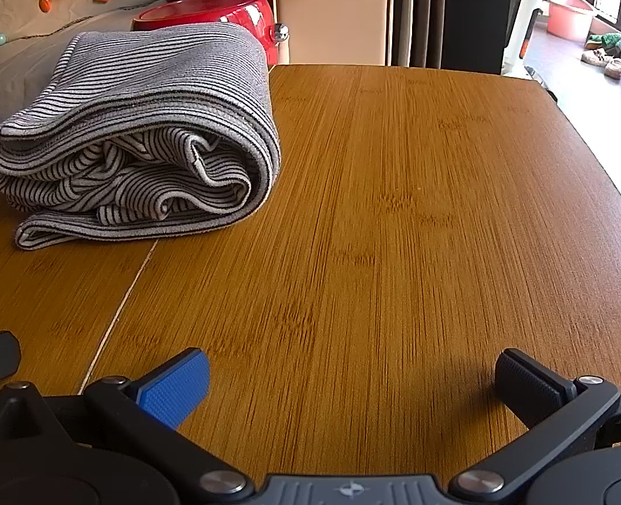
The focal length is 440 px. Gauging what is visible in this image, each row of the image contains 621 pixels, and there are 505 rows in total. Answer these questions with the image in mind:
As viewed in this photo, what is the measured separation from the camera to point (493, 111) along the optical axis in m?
0.32

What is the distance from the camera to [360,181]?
250 millimetres

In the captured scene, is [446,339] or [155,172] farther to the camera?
[155,172]

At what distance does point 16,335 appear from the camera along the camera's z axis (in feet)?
0.58

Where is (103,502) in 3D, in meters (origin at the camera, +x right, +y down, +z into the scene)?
(-0.031, 0.035, 0.050)

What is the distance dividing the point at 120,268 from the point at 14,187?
0.09 meters

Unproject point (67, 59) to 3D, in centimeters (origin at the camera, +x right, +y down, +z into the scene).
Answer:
(-17.6, -13.5, 25.3)

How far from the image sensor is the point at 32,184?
0.21 meters

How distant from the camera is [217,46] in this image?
24.3 centimetres

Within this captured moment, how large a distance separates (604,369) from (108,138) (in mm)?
238

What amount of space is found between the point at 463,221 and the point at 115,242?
0.611 ft

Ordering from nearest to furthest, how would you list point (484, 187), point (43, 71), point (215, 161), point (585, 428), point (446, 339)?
point (585, 428), point (446, 339), point (215, 161), point (484, 187), point (43, 71)

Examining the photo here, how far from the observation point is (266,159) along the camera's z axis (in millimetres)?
200

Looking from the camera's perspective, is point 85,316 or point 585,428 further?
point 85,316

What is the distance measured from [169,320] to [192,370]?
0.06 meters

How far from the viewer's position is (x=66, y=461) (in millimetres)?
58

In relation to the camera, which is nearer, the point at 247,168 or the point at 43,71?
the point at 247,168

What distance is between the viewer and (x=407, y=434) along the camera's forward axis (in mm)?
136

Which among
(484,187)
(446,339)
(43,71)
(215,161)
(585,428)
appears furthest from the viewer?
(43,71)

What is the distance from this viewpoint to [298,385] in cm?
15.4

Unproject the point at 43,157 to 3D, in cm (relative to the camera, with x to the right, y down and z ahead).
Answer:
(-13.6, -4.7, 18.8)

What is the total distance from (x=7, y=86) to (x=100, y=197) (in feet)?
3.87

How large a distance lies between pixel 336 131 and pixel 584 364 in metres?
0.22
